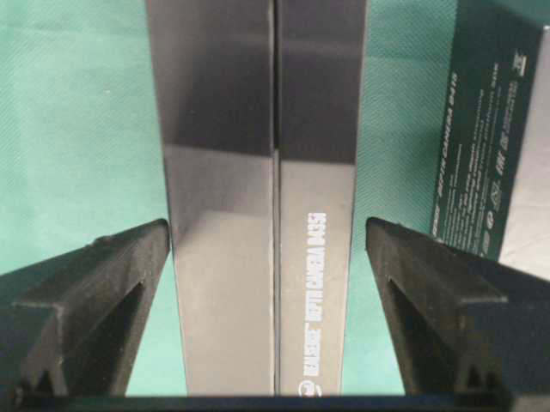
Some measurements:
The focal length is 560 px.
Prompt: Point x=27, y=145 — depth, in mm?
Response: 246 mm

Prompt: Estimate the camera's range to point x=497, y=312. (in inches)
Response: 3.4 in

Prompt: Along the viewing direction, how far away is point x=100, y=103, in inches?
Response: 9.2 in

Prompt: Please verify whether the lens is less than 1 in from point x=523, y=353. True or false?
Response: false

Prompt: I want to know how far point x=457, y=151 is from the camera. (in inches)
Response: 8.0 in

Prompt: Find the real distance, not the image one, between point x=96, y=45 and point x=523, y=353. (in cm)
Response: 19.8 cm

